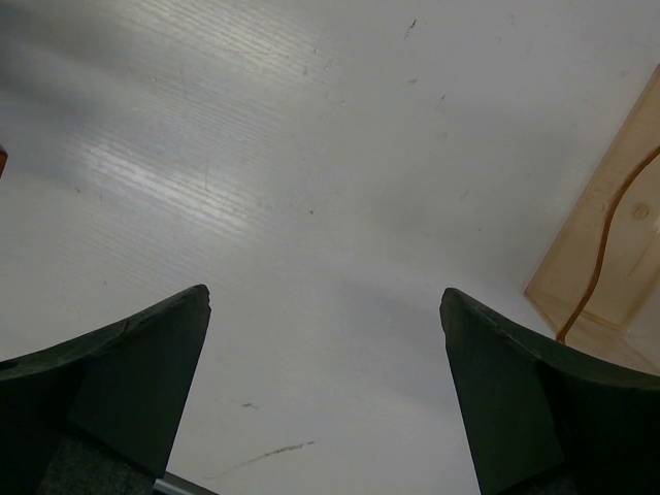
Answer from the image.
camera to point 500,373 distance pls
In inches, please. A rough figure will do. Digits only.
4
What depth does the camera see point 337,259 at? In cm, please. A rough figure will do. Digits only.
27
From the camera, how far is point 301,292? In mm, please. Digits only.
278
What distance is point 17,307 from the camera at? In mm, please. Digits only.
306
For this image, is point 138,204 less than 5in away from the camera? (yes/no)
no
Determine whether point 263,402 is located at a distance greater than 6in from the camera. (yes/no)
yes
